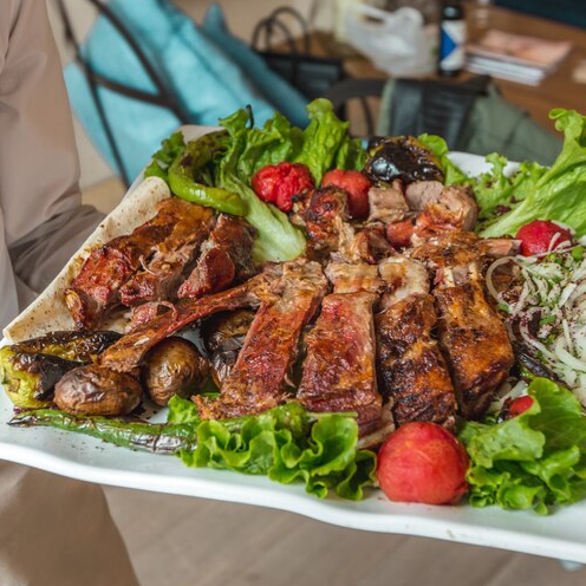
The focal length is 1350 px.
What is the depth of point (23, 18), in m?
1.61
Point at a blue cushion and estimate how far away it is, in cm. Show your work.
Position in the image: (171, 64)
Opposite edges: (89, 33), (261, 123)
Apparent size = √((261 - 89)² + (123 - 33)²) = 194 px
Physical size ≈ 41.8 cm
Distance from the camera = focal length × physical size / apparent size = 1350 × 41.8 / 194 = 290.9 cm
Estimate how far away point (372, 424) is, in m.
1.35
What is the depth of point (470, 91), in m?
2.59
